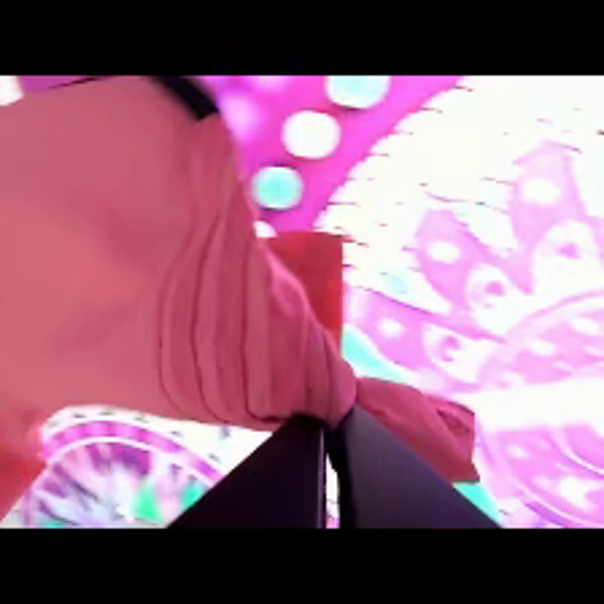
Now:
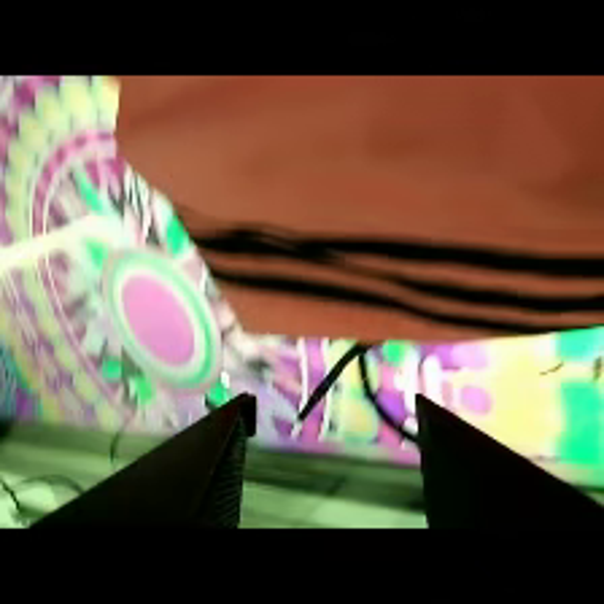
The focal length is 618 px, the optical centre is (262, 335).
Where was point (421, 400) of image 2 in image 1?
on the gripper
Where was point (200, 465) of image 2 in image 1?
on the gripper
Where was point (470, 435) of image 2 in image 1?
on the gripper
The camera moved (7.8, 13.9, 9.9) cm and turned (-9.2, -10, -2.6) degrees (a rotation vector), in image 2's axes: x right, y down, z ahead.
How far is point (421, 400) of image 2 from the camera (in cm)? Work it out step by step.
Match in image 1: it moves with the camera, so can't triangulate
Depth by eye ≈ 16.1 cm
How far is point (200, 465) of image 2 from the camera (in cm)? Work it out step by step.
Match in image 1: it moves with the camera, so can't triangulate
Depth by eye ≈ 12.1 cm
